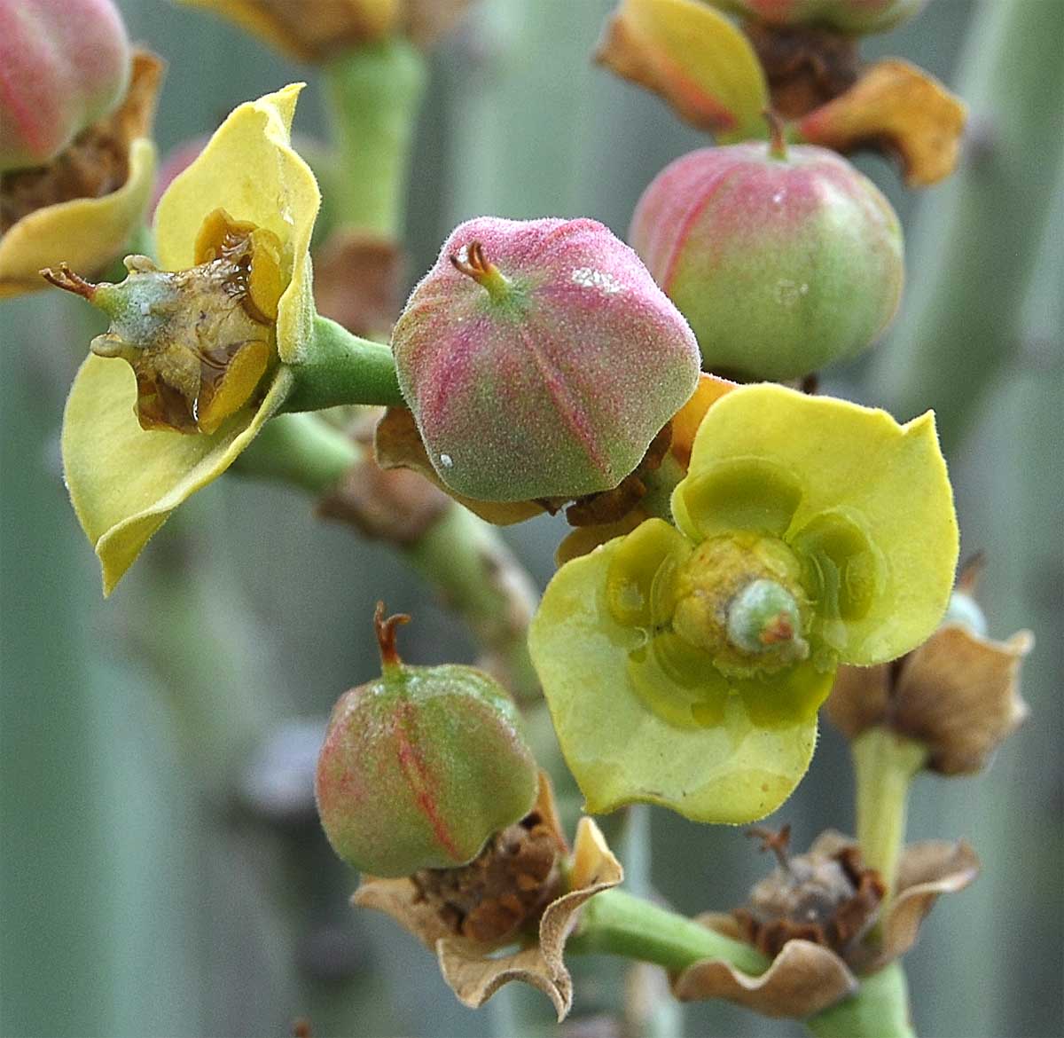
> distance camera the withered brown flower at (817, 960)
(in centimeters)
That's 6 centimeters.
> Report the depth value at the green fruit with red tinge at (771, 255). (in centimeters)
6 centimeters or so.
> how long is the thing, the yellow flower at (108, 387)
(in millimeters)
It comes to about 12 millimeters.
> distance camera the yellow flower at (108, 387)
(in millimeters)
Roughly 62 millimeters from the viewpoint.
